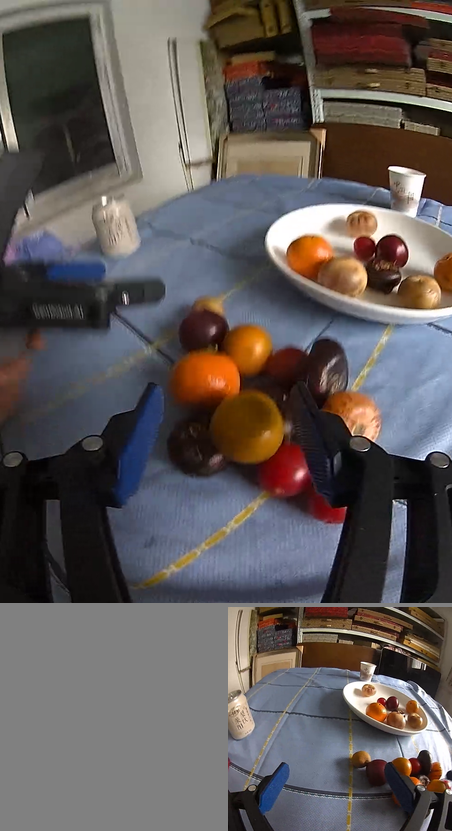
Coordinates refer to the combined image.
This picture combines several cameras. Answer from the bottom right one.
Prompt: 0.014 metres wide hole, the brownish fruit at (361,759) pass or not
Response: No.

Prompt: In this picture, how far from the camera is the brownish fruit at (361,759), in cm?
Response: It's about 16.7 centimetres away.

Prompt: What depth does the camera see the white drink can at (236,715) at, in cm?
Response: Roughly 15.4 centimetres.

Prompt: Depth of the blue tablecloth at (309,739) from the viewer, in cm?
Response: Approximately 21.3 centimetres.

